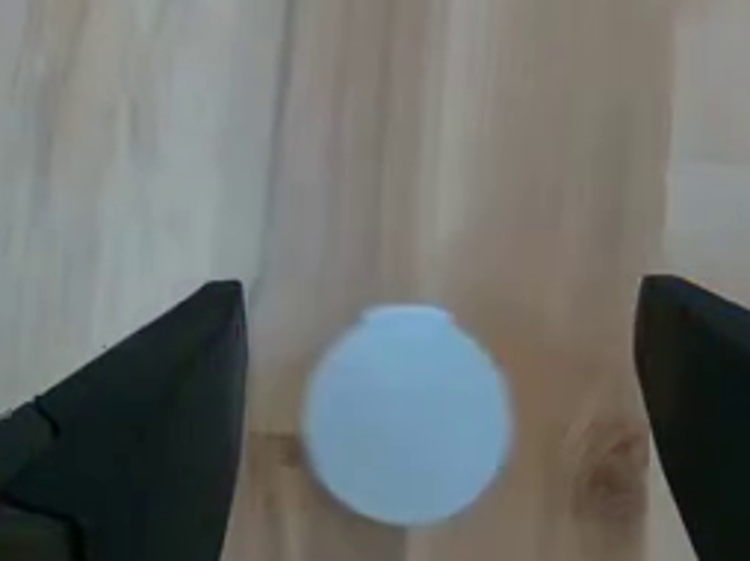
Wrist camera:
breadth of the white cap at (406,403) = 2.6 cm
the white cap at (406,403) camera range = 12.1 cm
